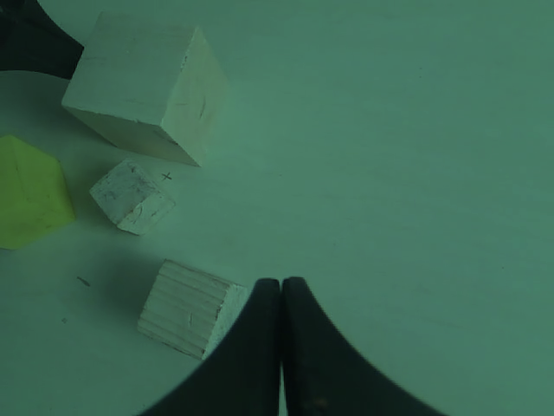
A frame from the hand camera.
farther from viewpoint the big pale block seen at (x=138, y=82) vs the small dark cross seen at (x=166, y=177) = The small dark cross
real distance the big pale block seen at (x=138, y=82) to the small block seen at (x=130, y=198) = 8 centimeters
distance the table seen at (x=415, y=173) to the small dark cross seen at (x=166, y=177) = 20 centimeters
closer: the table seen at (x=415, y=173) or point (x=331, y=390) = Point (x=331, y=390)
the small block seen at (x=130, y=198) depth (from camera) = 31 centimeters
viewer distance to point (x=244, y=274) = 33 centimeters
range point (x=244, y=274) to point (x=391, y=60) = 21 centimeters
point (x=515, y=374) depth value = 28 centimeters
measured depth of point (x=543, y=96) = 32 centimeters
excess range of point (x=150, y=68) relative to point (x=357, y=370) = 22 centimeters
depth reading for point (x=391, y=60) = 35 centimeters
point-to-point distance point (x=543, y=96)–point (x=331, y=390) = 34 centimeters
